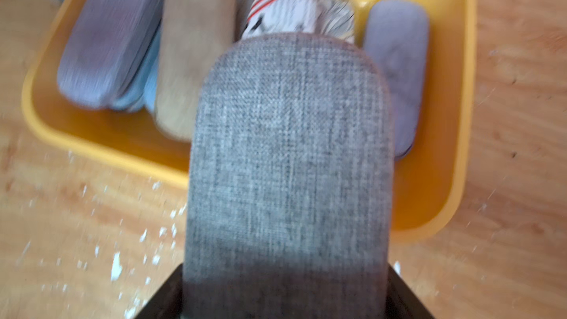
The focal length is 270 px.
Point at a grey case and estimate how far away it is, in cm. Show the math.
Position in the image: (288, 159)
Edges: (188, 197), (391, 207)
Apparent span = √((391 - 188)² + (207 - 197)²) = 203 px
Physical span ≈ 5.7 cm
Distance from the camera = focal length · physical span / apparent span = 270 · 5.7 / 203 = 7.6 cm
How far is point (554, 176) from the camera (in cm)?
25.2
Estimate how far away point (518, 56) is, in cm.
28.8
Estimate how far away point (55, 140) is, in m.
0.211
